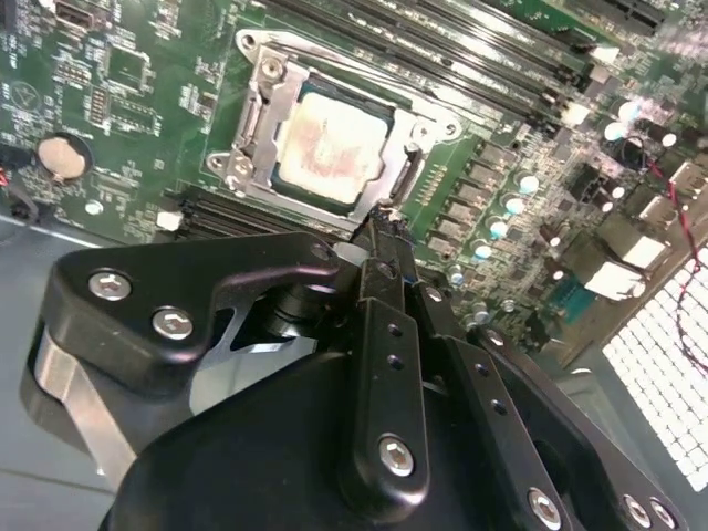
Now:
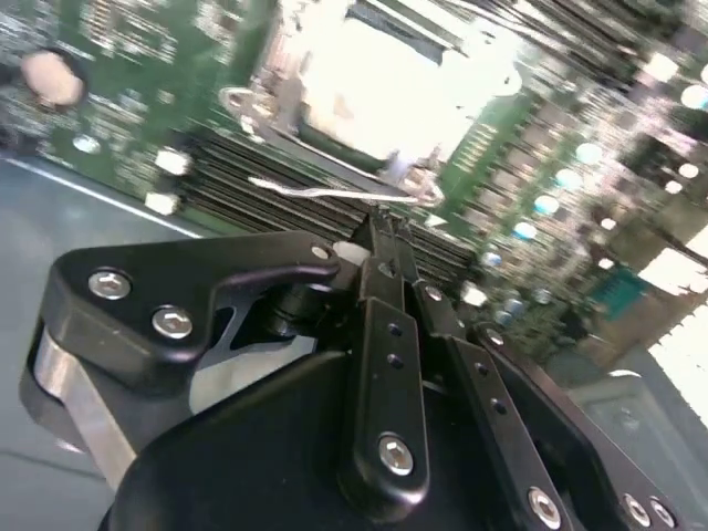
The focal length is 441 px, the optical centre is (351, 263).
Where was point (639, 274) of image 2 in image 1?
[586, 286]
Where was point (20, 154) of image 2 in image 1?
[38, 221]
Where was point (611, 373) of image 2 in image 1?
[571, 371]
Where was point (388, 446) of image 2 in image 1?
on the gripper
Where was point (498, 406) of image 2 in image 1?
on the gripper
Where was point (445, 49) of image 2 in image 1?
[392, 108]
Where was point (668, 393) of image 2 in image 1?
[616, 387]
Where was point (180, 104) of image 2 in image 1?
[172, 169]
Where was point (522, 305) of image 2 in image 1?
[489, 315]
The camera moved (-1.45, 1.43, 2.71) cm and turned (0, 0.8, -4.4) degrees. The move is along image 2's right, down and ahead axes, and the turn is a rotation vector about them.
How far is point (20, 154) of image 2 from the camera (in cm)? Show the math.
Match in image 1: (38, 221)
Lens distortion: small
With the camera's turn undone = (38, 221) rotated by (0, -0.8, 4.4) degrees = (33, 196)
Disparity in y = 196 - 154 = 42 px
Pixels from centre = 196 - 263 = -67 px
Depth = (focal length * move down - pixels from centre * move ahead) / disparity = (441 * 1.43 - (-67) * 2.71) / 42 = (630.63 - (-181.57)) / 42 = 812.2 / 42 = 19.3 cm
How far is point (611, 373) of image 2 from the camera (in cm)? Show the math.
Match in image 1: (571, 371)
Lens distortion: small
With the camera's turn undone = (571, 371) rotated by (0, -0.8, 4.4) degrees = (555, 386)
Disparity in x = 555 - 611 = -56 px
Pixels from centre = 555 - 351 = 204 px
Depth = (focal length * move right - pixels from centre * move ahead) / disparity = (441 * (-1.45) - 204 * 2.71) / (-56) = (-639.45 - 552.84) / (-56) = -1192.29 / (-56) = 21.3 cm
